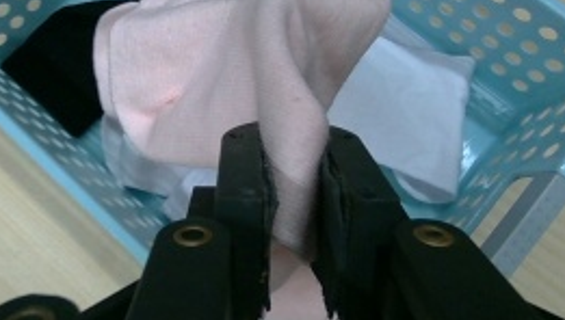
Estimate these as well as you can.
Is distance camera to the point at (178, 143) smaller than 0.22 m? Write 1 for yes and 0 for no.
1
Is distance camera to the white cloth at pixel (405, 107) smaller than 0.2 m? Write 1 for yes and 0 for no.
0
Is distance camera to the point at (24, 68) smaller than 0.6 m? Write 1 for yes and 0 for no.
1
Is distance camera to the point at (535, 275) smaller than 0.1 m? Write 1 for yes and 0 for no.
0
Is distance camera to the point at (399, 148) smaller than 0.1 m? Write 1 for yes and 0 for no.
0
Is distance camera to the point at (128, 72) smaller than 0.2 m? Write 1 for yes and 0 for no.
1
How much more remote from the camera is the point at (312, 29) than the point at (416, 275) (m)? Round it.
0.05 m.
